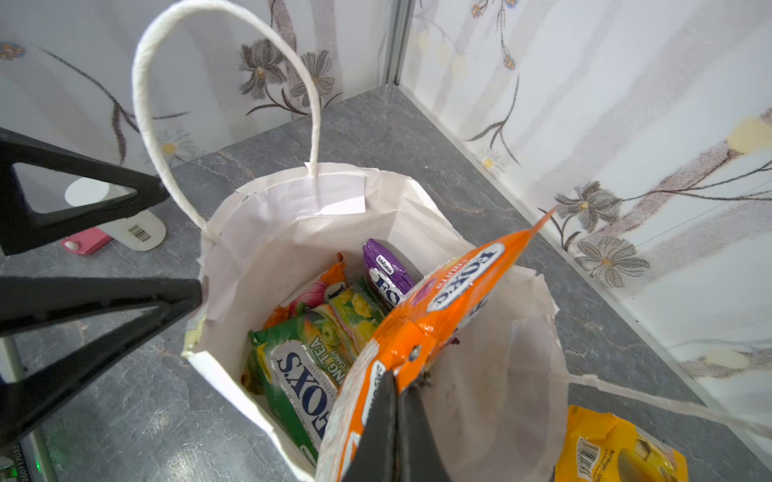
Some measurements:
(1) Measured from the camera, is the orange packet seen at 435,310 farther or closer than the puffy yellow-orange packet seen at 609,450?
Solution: closer
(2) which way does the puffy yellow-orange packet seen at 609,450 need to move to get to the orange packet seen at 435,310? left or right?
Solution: left
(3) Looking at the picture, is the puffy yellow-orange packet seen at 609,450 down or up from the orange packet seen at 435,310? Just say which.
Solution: down
